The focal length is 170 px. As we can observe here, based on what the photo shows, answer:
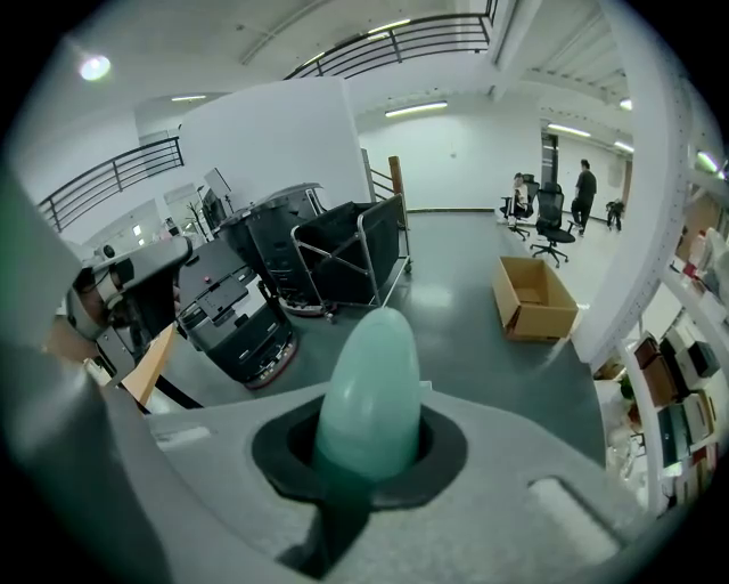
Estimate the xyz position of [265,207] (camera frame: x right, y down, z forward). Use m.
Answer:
(-0.680, -0.591, 1.011)

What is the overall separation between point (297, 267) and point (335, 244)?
0.480m

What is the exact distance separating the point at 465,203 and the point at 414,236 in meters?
1.950

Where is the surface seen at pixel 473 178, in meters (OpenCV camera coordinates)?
(2.293, -2.427, 2.882)

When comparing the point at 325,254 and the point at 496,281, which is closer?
the point at 325,254

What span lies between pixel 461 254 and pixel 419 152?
9.347ft

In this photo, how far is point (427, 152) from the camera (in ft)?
9.723

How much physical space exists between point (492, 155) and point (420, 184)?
1.674 metres

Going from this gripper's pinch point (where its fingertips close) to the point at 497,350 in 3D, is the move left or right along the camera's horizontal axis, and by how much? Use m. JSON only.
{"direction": "right", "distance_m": 0.827}

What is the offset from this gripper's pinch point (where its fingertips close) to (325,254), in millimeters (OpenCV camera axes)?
(-233, -283, 899)

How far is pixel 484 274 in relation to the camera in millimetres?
1507

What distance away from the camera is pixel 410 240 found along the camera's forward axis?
98.39 inches

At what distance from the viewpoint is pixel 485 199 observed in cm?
300.2

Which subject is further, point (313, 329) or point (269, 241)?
point (313, 329)

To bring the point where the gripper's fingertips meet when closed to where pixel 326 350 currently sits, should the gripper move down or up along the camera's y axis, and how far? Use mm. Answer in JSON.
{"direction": "down", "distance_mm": 365}

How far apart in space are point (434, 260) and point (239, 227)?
81.75 inches

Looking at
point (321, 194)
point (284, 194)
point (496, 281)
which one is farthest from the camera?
point (321, 194)

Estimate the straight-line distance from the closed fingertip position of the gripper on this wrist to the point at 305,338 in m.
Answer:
1.345

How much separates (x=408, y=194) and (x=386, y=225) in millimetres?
3311

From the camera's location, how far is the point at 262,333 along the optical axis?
38.82 inches

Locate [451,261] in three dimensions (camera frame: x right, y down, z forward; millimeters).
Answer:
(981, -354, 1807)

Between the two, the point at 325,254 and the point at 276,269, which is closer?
the point at 325,254

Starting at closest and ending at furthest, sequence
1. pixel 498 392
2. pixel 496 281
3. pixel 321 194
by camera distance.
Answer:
pixel 498 392, pixel 496 281, pixel 321 194

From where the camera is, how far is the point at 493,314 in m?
1.107

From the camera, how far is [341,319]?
142.7 cm

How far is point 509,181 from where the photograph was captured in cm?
254.2

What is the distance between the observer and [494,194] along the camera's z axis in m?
2.850
